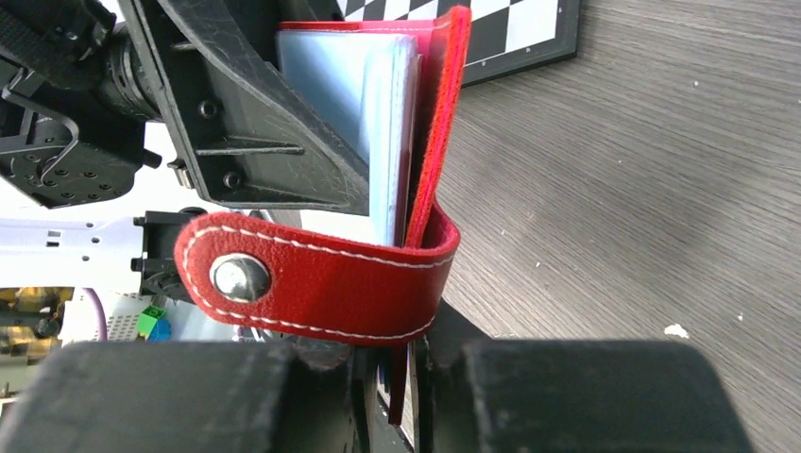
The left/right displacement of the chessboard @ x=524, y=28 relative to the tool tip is 0.085 m right.
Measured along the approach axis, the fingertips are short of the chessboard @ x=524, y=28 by 0.197 m.
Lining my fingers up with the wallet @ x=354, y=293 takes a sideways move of 0.005 m left.
